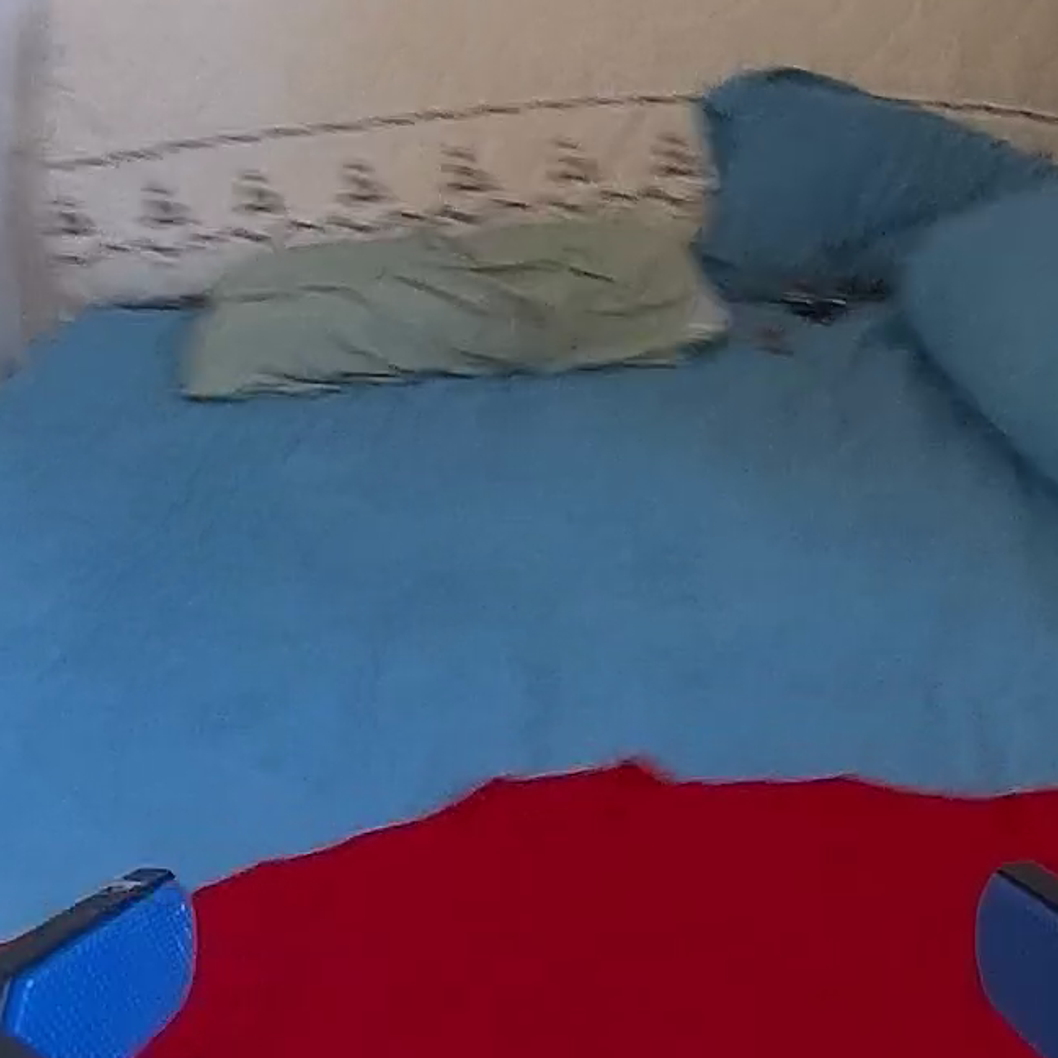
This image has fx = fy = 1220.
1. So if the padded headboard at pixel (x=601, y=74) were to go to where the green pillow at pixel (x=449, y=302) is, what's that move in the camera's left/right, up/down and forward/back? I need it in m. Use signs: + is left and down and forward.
[0.182, 0.384, -0.179]
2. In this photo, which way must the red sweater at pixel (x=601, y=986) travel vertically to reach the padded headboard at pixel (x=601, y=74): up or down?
up
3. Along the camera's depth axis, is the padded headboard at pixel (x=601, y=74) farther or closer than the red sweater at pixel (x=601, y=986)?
farther
